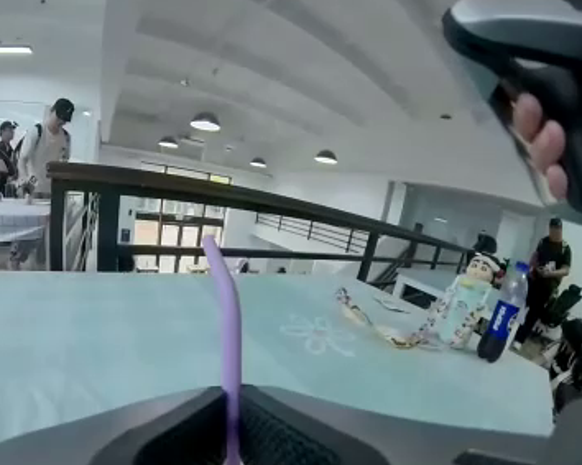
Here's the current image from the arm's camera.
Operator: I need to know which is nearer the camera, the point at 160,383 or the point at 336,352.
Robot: the point at 160,383
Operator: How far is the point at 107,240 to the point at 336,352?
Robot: 67.2 centimetres
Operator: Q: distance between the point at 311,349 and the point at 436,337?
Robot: 36.4 centimetres
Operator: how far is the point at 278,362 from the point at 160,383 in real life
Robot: 17.5 centimetres
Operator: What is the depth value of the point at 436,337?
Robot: 55.3 centimetres
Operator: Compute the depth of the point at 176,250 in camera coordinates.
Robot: 78.9 centimetres
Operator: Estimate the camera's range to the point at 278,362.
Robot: 33.7 centimetres
